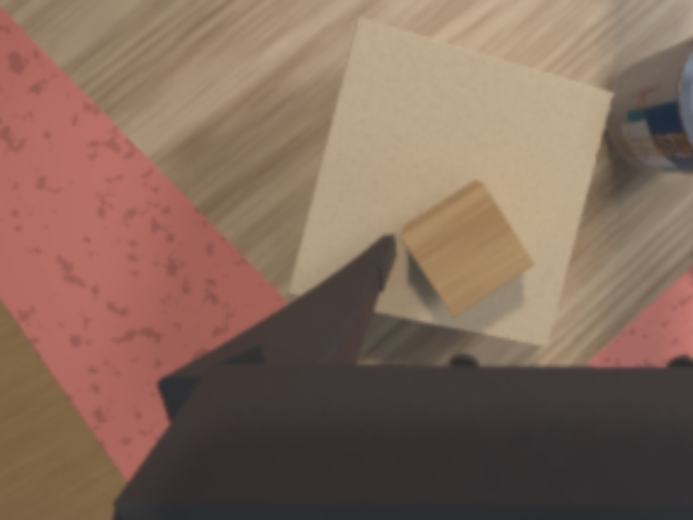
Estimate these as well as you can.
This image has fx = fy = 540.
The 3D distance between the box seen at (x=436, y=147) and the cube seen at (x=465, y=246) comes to 57 millimetres.
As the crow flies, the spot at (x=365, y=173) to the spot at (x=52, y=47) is 205 millimetres.
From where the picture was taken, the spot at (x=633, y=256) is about 313 millimetres away.
